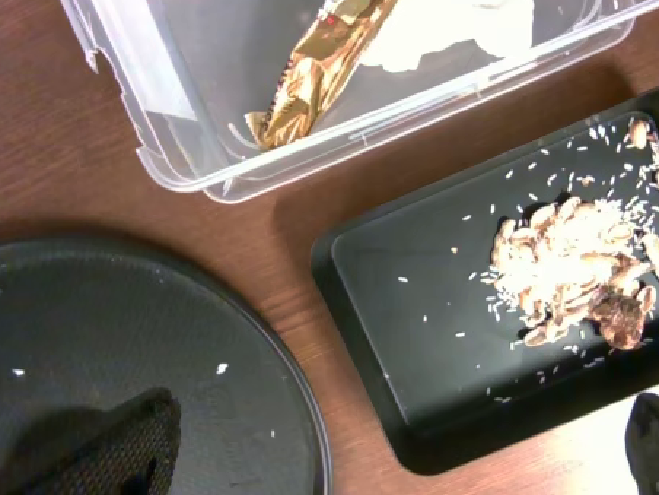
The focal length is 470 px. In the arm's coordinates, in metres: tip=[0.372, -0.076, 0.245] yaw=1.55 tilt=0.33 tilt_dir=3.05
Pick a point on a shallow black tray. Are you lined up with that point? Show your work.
Shallow black tray: at (441, 374)
Going straight down, the gripper lands at: (393, 256)
Offset right in the image ≈ 0.037 m
Offset up in the image ≈ -0.089 m
Image right, in the arm's axes = (cos(yaw), sin(yaw)) = (cos(1.55), sin(1.55)) = (0.021, 1.000)
Image up, in the arm's axes = (-sin(yaw), cos(yaw)) = (-1.000, 0.021)
Move = offset right * image right + offset up * image up = 0.037 * (0.021, 1.000) + (-0.089) * (-1.000, 0.021) = (0.090, 0.035) m
New position = tip + move = (0.372, -0.076) + (0.090, 0.035) = (0.462, -0.041) m
Distance to move = sqrt(0.090^2 + 0.035^2) = 0.097 m
Lined up (within 0.02 m)? 0.097 >= 0.02, so no
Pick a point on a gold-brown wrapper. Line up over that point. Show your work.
Gold-brown wrapper: at (331, 47)
Going straight down, the gripper lands at: (393, 256)
Offset right in the image ≈ -0.038 m
Offset up in the image ≈ 0.131 m
Image right, in the arm's axes = (cos(yaw), sin(yaw)) = (cos(1.55), sin(1.55)) = (0.021, 1.000)
Image up, in the arm's axes = (-sin(yaw), cos(yaw)) = (-1.000, 0.021)
Move = offset right * image right + offset up * image up = -0.038 * (0.021, 1.000) + 0.131 * (-1.000, 0.021) = (-0.132, -0.035) m
New position = tip + move = (0.372, -0.076) + (-0.132, -0.035) = (0.240, -0.111) m
Distance to move = sqrt((-0.132)^2 + (-0.035)^2) = 0.137 m
Already lined up (within 0.02 m)? 0.137 >= 0.02, so no
